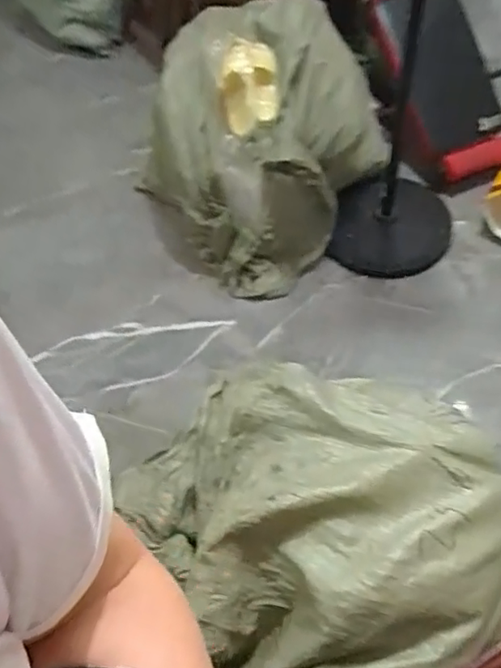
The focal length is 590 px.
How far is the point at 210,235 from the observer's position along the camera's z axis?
1.76m

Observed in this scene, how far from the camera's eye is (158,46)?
2441mm

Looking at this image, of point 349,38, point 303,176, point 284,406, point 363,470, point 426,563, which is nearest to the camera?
point 426,563

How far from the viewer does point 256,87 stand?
1.70m

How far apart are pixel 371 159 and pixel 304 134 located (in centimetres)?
44.3

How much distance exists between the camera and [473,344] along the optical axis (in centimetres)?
157.9

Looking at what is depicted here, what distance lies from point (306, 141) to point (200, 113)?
31.0 cm

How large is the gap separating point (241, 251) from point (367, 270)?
14.59 inches

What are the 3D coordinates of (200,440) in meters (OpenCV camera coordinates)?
(-0.079, 0.174, 0.946)

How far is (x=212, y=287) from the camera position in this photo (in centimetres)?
177.2

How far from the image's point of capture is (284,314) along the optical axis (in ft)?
5.70

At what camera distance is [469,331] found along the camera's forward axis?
1593 mm

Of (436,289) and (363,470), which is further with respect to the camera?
(436,289)

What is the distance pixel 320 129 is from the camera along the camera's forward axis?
1618mm

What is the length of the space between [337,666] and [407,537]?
0.20 m

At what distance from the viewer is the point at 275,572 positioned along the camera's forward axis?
32.51 inches

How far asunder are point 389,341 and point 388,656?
3.313 ft

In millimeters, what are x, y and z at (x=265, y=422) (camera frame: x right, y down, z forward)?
(25, 143, 931)

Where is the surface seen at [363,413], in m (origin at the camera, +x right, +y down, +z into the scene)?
(0.181, 0.127, 0.914)

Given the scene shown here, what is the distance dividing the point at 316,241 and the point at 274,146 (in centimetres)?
28.8

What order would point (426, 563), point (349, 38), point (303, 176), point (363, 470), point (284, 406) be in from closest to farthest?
point (426, 563)
point (363, 470)
point (284, 406)
point (303, 176)
point (349, 38)

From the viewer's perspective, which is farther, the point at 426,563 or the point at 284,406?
the point at 284,406

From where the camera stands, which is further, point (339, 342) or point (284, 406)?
point (339, 342)
